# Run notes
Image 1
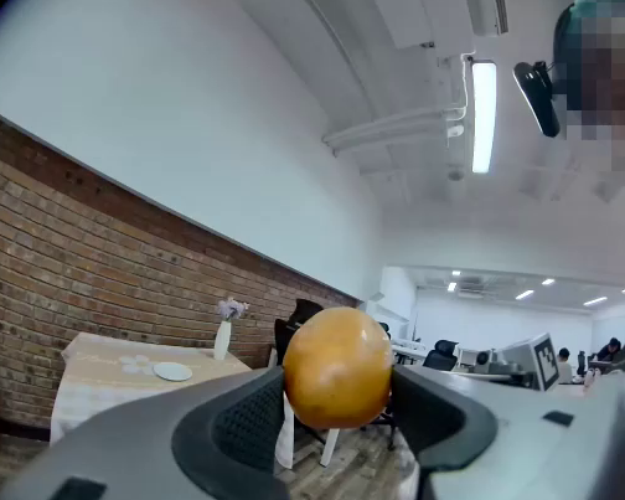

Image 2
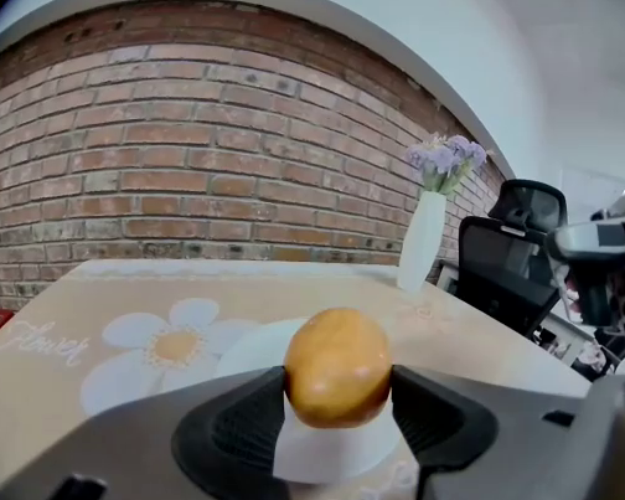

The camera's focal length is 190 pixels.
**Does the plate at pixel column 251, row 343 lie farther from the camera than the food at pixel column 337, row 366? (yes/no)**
yes

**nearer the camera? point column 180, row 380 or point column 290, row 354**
point column 290, row 354

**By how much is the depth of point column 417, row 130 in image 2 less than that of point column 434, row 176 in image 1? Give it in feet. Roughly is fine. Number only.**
6

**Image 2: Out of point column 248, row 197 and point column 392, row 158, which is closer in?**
point column 248, row 197

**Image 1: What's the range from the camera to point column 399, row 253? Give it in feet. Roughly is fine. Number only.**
9

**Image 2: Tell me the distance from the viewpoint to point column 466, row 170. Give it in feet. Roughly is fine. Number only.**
1

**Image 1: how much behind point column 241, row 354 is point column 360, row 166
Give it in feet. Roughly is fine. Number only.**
4

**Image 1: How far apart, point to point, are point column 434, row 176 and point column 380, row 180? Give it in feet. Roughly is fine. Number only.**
3

